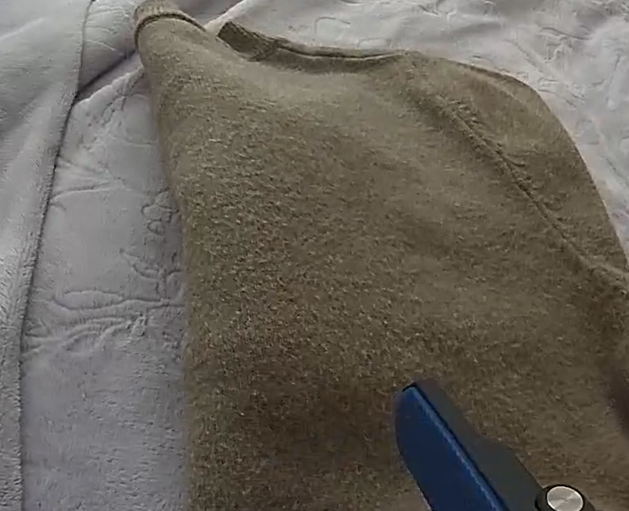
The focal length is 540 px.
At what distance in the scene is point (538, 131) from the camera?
0.270 metres

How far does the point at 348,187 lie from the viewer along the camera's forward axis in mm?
208

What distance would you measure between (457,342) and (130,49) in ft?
0.779

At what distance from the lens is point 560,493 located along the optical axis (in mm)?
77

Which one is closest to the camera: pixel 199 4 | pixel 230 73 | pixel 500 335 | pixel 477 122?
pixel 500 335

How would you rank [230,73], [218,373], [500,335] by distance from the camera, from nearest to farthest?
[218,373]
[500,335]
[230,73]

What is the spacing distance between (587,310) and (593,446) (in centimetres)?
5.8

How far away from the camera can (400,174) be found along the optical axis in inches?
8.92

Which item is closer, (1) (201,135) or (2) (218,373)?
(2) (218,373)

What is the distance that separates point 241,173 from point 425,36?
0.246m

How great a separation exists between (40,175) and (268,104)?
11.0 cm

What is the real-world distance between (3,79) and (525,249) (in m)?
0.267

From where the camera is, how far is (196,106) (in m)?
0.211

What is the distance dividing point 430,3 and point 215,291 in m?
0.335

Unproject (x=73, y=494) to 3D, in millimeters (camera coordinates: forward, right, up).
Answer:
(157, -76, -82)

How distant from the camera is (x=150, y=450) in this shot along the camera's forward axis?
0.570 ft

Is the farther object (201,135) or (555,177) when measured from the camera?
(555,177)

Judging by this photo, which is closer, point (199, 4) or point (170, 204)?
point (170, 204)

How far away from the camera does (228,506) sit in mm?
144

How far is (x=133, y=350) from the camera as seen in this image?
0.192 m

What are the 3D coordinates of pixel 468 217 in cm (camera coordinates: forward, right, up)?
(22.4, 6.5, 1.5)

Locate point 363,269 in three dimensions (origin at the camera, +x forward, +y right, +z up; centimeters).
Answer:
(19.0, 1.7, -0.5)

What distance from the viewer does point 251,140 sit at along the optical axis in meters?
0.201
